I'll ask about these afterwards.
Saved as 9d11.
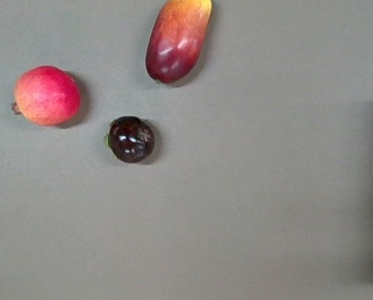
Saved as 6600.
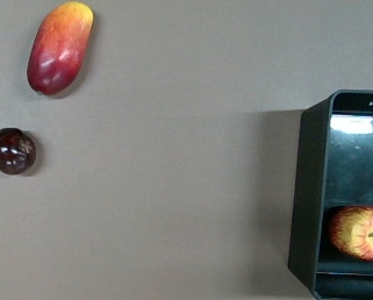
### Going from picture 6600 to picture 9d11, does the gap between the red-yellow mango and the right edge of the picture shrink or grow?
shrink

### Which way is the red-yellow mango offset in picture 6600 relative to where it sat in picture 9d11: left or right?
left

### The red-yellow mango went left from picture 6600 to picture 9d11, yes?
no

